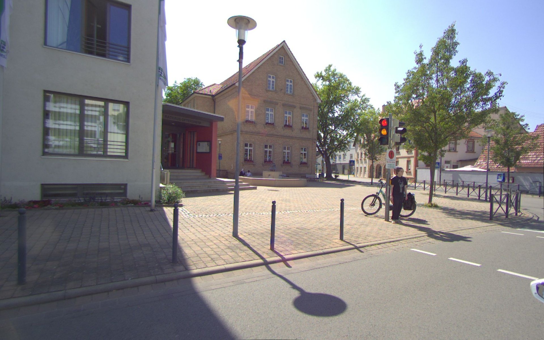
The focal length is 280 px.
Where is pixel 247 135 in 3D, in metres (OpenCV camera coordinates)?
(-2.92, -3.89, 30.60)

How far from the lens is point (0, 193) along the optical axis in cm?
812

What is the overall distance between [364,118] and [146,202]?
33.9 m

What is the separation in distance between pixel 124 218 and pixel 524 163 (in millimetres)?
39753

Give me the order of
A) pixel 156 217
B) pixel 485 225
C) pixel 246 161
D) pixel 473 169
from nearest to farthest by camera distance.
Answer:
pixel 156 217, pixel 485 225, pixel 246 161, pixel 473 169

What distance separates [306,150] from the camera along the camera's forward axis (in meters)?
34.9

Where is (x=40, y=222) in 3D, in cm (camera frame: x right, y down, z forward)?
(-518, 107, 618)

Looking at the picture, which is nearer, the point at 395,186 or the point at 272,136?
the point at 395,186

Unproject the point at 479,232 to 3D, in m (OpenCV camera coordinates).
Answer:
(5.46, 1.53, 7.41)

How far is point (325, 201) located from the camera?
494 inches

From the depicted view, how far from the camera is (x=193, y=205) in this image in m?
9.46

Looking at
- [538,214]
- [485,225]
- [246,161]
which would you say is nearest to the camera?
[485,225]

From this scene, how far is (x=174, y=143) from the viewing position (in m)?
18.5

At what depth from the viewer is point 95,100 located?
968 centimetres

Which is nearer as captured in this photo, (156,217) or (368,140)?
(156,217)

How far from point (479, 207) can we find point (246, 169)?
21725 millimetres

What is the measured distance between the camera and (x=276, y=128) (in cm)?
3254

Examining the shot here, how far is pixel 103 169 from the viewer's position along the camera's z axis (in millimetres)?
9477

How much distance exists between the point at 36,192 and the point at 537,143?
43.7m

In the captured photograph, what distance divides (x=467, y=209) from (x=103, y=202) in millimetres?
14101

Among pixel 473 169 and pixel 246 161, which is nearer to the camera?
pixel 246 161

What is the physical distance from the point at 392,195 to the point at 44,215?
939 centimetres

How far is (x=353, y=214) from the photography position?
9356 mm
